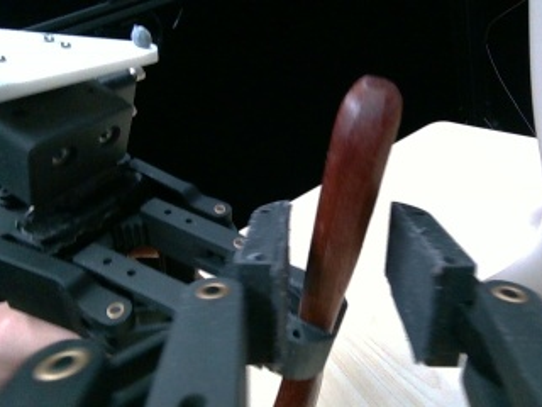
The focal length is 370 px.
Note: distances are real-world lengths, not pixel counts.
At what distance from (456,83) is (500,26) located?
251 millimetres

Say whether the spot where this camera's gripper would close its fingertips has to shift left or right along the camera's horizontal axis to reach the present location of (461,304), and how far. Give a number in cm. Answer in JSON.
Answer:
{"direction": "right", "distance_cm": 1.9}

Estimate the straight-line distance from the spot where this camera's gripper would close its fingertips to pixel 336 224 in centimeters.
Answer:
1.0

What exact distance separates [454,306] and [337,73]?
119.3 centimetres

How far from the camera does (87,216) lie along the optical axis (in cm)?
15.0

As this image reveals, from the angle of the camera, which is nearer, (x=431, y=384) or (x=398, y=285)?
(x=398, y=285)

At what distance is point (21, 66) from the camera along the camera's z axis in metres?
0.130

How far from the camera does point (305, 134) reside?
118.9 centimetres

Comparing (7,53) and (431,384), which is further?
(431,384)

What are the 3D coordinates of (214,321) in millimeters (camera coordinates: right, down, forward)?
(-9, 20, 64)

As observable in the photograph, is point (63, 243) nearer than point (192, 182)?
Yes

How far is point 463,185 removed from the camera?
44.2 centimetres

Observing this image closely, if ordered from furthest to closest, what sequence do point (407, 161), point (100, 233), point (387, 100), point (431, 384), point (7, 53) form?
point (407, 161)
point (431, 384)
point (100, 233)
point (7, 53)
point (387, 100)

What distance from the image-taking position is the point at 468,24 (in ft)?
4.035

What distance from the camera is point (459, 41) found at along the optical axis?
1283mm

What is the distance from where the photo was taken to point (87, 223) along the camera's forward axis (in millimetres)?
150

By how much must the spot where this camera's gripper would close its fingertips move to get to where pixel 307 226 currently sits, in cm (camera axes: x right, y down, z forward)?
(3.0, 2.4, 37.5)

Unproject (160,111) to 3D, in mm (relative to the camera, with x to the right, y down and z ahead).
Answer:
(-291, -245, 1003)

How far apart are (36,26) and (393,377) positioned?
3.113ft

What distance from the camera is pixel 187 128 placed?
1.044 meters

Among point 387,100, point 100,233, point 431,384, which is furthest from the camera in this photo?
point 431,384

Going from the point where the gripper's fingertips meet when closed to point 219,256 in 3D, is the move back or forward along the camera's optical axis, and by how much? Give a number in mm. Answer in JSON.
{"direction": "forward", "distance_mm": 47}

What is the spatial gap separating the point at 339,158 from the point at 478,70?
59.02 inches

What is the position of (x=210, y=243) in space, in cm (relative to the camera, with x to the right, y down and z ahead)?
(-2.5, 1.7, 15.6)

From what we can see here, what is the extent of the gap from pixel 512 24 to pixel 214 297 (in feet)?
4.795

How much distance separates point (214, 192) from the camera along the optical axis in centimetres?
113.4

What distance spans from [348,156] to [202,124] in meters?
1.018
